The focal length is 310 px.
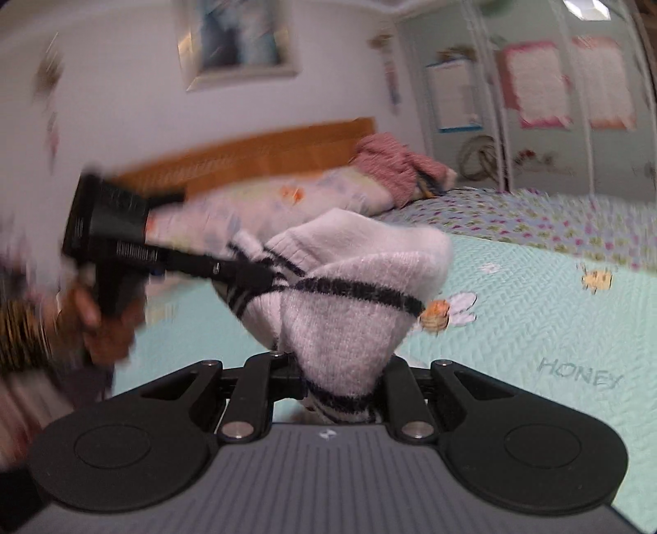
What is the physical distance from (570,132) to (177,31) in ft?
8.14

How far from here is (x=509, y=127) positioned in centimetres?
181.3

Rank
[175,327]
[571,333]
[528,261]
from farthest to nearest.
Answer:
[528,261], [175,327], [571,333]

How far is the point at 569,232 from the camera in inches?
27.63

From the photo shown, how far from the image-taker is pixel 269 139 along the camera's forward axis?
1.36 meters

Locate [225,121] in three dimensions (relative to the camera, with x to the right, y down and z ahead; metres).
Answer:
(-0.570, -0.796, 1.461)

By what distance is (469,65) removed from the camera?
1.84 m

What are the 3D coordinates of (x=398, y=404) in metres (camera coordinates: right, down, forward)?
(0.016, 0.033, 0.067)

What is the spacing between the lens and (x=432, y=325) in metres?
0.42

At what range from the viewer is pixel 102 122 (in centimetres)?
108.2

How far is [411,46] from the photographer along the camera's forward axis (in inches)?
79.66

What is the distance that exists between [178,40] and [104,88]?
46.4 cm

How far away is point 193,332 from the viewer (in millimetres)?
465

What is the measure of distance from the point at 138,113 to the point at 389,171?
1.29 meters

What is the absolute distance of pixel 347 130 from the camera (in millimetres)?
1604

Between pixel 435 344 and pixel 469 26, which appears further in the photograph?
pixel 469 26

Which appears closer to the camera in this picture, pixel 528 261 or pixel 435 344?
pixel 435 344

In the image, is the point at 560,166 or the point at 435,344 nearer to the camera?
the point at 435,344

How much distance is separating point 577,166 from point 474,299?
189.4 centimetres

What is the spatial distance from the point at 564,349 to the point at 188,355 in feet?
1.76

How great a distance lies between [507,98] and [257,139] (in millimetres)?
1811

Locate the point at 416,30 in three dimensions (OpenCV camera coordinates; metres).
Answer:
(0.770, -2.120, 2.041)

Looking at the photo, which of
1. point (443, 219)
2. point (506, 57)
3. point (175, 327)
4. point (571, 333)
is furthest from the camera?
point (506, 57)
